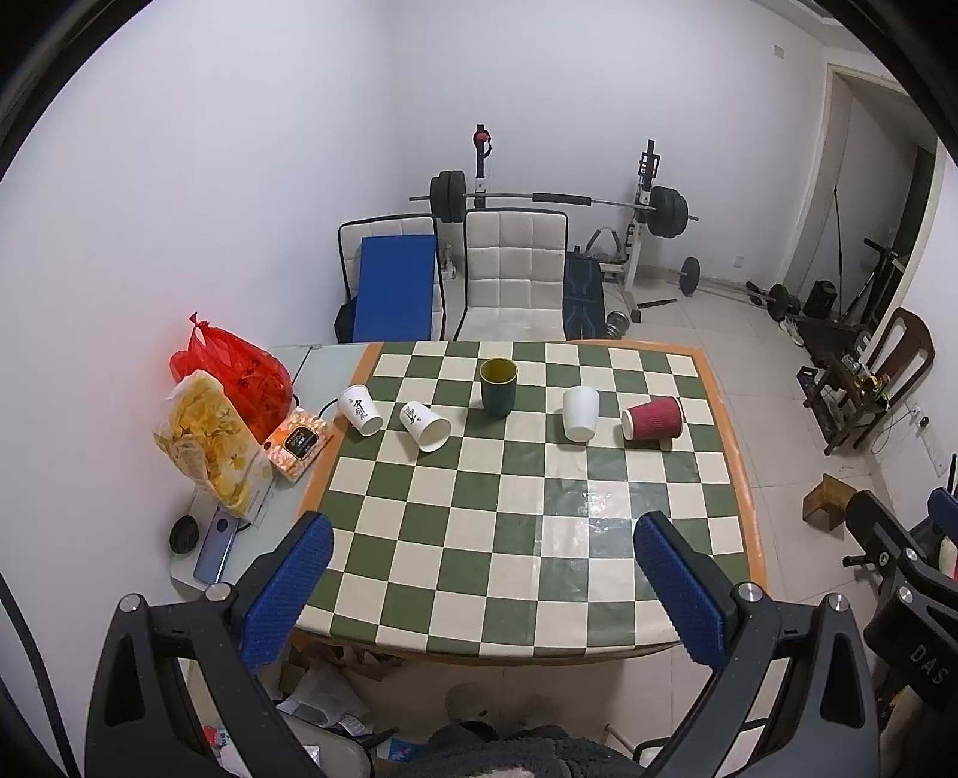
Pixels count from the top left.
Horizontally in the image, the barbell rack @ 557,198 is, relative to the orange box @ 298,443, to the right.
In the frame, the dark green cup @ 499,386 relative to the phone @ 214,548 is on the right.
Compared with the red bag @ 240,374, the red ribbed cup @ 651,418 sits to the right in the photo.
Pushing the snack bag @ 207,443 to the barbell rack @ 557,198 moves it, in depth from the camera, farther
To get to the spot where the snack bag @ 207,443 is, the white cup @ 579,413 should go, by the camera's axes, 62 centimeters to the left, 4 centimeters down and 21 centimeters back.
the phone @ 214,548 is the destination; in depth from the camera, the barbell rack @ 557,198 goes closer
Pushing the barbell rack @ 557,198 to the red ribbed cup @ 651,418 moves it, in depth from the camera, closer
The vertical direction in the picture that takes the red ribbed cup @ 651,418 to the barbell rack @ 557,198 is up.
